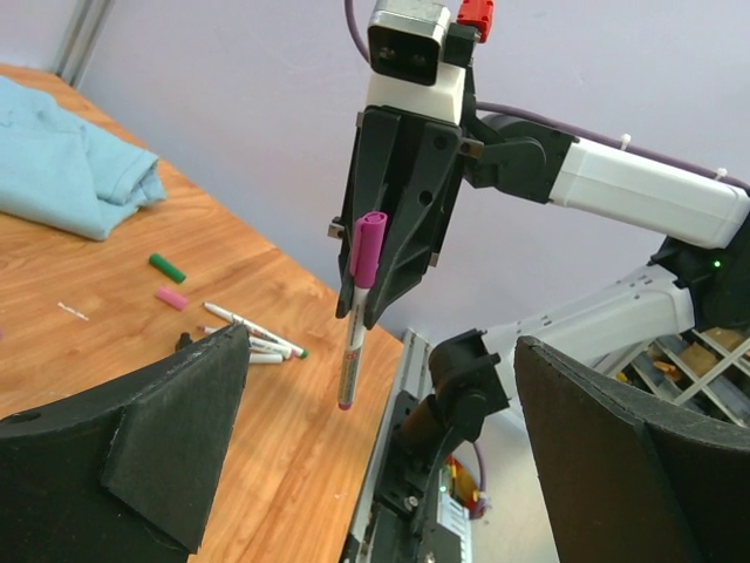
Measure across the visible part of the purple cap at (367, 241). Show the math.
Real span ~ 4.0 cm
Opposite edges: (359, 286), (373, 212)
Span in the image = sqrt((373 - 359)**2 + (286 - 212)**2) = 75 px
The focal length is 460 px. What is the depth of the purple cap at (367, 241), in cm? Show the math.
Depth = focal length * real span / span in the image = 460 * 4.0 / 75 = 24.5 cm
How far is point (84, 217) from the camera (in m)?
0.450
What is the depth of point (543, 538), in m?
0.551
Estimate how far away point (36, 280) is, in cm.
38.0
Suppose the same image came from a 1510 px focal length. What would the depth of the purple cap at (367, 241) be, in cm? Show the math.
Depth = focal length * real span / span in the image = 1510 * 4.0 / 75 = 80.5 cm
